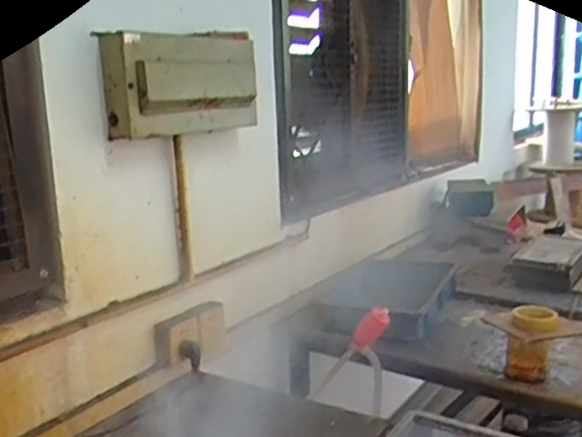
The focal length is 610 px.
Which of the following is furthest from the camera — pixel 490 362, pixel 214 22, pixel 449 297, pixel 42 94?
pixel 449 297

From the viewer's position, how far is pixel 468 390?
4.617ft

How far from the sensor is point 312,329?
5.270 feet

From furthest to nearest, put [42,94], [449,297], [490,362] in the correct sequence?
[449,297]
[490,362]
[42,94]

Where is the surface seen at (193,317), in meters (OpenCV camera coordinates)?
(-0.218, 0.220, 1.358)

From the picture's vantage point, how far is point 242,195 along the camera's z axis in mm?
1514

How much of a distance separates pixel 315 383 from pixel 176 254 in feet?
1.961

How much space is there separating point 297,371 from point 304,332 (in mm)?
114

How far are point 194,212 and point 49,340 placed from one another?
0.415m

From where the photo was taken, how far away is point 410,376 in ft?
4.822

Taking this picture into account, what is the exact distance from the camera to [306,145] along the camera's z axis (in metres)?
1.851

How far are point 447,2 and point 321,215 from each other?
1.272 metres

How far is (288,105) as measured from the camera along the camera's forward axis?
168.2 centimetres

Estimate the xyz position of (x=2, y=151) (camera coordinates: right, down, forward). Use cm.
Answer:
(-46.3, -10.7, 97.9)

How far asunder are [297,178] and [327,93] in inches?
14.04

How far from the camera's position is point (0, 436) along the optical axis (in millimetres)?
1011

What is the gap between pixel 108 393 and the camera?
118.6 centimetres

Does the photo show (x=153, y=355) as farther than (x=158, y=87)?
Yes

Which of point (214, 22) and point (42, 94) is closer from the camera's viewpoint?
point (42, 94)

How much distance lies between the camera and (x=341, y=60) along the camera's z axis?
1.932 meters

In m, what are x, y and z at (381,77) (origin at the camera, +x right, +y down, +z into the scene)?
(0.338, -0.526, 2.281)

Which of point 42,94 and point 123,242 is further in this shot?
point 123,242

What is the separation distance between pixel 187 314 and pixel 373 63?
1.311 m
